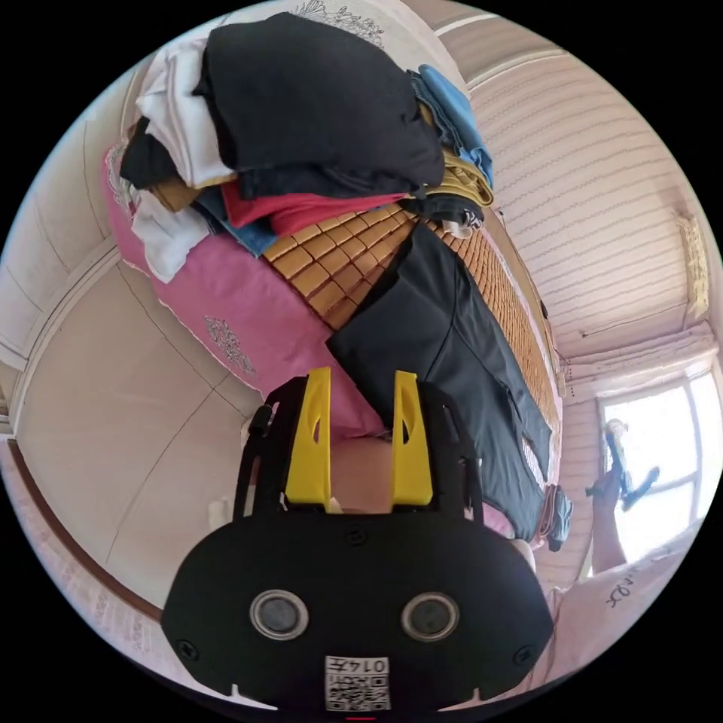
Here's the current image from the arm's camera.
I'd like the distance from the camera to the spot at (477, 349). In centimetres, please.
33.1 centimetres
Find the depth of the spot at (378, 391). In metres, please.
0.217 metres
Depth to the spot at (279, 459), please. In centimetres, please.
6.9 centimetres
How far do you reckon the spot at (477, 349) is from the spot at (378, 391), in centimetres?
22.0 centimetres
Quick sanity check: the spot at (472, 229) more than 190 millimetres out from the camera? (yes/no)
Yes
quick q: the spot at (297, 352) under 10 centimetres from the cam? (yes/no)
No
